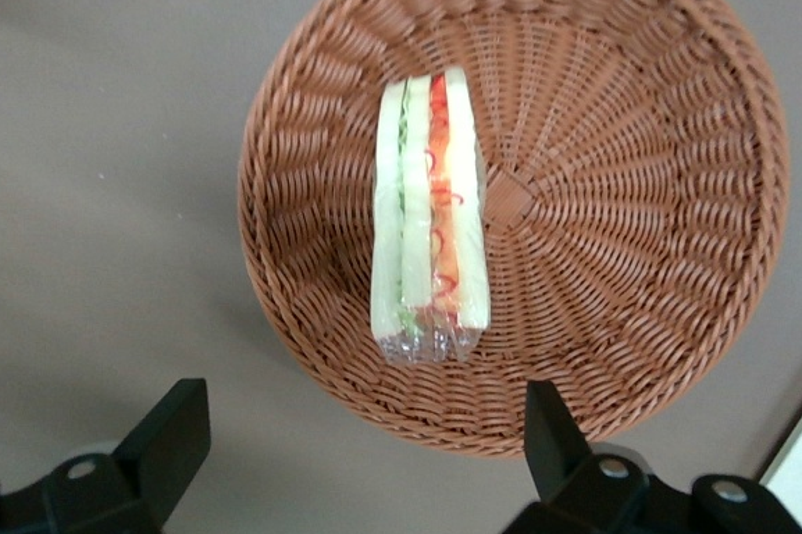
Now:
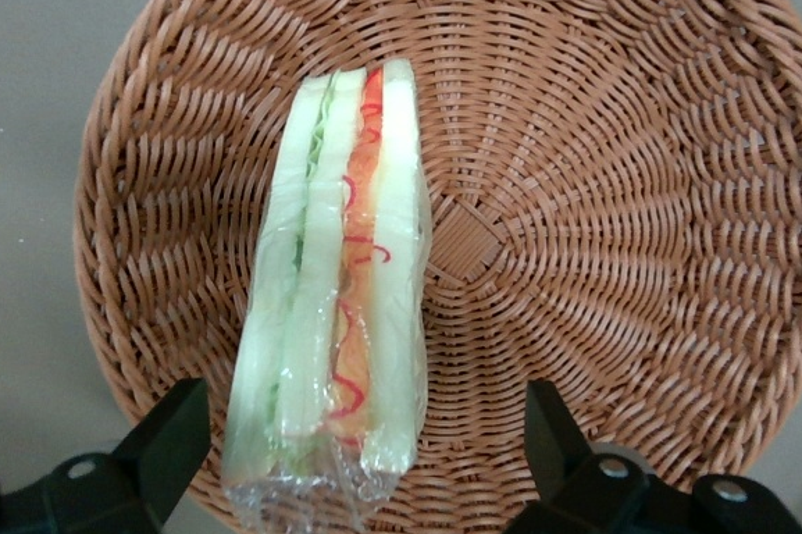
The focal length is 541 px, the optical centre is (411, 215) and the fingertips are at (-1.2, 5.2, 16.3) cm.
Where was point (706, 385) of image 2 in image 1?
[694, 296]
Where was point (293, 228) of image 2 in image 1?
[396, 186]
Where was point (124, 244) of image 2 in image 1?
[270, 208]
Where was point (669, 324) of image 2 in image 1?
[665, 255]
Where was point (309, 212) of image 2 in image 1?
[404, 175]
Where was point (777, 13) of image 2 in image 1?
[724, 19]
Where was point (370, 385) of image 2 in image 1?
[459, 278]
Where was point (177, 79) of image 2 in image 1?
[303, 91]
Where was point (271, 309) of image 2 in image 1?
[389, 238]
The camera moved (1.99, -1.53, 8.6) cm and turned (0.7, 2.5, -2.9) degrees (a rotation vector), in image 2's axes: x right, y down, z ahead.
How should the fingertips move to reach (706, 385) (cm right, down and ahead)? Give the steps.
Same point in image 1: (694, 296)
Lens distortion: small
Corrected for the turn = (694, 296) rotated by (-0.7, -2.5, 2.9) degrees = (661, 314)
Disparity in y = 314 − 385 = -71 px
Pixels from centre = 314 − 215 = 99 px
Depth = (focal length × move down − pixels from centre × move ahead) / disparity = (541 × (-1.53) − 99 × 8.6) / (-71) = (-827.73 − 851.4) / (-71) = -1679.13 / (-71) = 23.6 cm
Right of the camera ≈ 13.0 cm
Down from the camera ≈ 7.5 cm
Offset = (right, down, depth) − fingertips = (13.0, 7.5, 23.6) − (-1.2, 5.2, 16.3) = (14.2, 2.3, 7.3) cm
Between the fingers? no
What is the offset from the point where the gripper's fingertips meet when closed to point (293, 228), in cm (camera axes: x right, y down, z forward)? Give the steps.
Same point in image 1: (396, 186)
Lens distortion: small
Corrected for the turn = (396, 186) rotated by (-0.7, -2.5, 2.9) degrees = (374, 191)
Disparity in x = 374 − 293 = 81 px
Pixels from centre = 374 − 411 = -37 px
Depth = (focal length × move right − pixels from centre × move ahead) / disparity = (541 × 1.99 − (-37) × 8.6) / 81 = (1076.59 − (-318.2)) / 81 = 1394.79 / 81 = 17.2 cm
Right of the camera = (x − centre x) × depth / focal length = (293 − 411) × 17.2 / 541 = -3.8 cm
Down from the camera = (y − centre y) × depth / focal length = (228 − 215) × 17.2 / 541 = 0.4 cm
Offset = (right, down, depth) − fingertips = (-3.8, 0.4, 17.2) − (-1.2, 5.2, 16.3) = (-2.6, -4.8, 0.9) cm
Between the fingers? no
